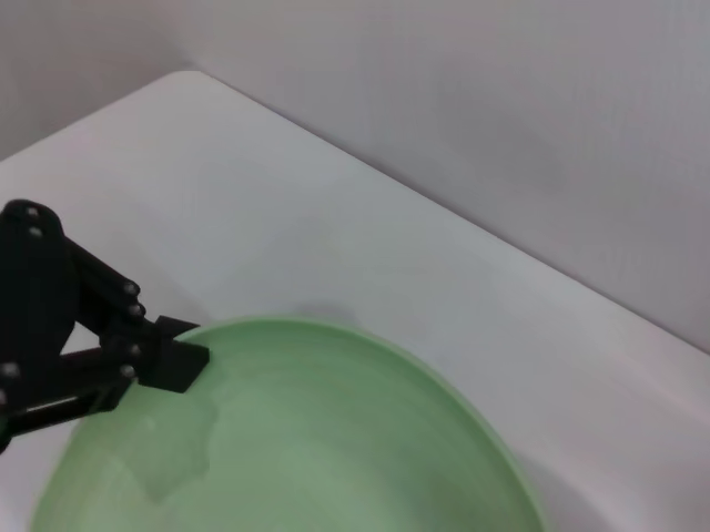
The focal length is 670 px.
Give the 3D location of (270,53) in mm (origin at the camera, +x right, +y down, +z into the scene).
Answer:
(-70, -162, 509)

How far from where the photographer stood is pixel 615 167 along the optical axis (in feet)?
1.16

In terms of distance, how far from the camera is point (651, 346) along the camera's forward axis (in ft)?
1.26

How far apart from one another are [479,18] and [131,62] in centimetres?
43.9

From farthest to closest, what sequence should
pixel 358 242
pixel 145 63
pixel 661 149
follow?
1. pixel 145 63
2. pixel 358 242
3. pixel 661 149

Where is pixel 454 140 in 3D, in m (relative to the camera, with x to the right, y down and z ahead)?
(0.058, -0.081, 0.427)

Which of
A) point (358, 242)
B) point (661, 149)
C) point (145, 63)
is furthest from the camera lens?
point (145, 63)

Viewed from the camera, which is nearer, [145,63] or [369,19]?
[369,19]

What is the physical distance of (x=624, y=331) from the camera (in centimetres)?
39.3

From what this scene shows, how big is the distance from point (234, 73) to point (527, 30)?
29.3cm

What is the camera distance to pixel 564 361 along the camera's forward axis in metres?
0.38

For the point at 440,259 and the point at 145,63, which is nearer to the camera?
the point at 440,259

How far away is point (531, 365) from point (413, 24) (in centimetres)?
20.8

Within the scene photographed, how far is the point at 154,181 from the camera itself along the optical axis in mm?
516

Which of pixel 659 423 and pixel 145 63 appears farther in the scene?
pixel 145 63

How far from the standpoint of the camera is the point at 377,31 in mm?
417

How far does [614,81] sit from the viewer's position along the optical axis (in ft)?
1.06

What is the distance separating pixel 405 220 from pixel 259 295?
4.55 inches

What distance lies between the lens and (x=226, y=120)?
56.2cm

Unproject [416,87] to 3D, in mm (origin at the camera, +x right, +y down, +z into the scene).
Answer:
(34, -113, 422)

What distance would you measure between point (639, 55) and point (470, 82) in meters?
0.10

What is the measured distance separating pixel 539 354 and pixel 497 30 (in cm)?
17.9

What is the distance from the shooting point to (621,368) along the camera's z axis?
0.38m
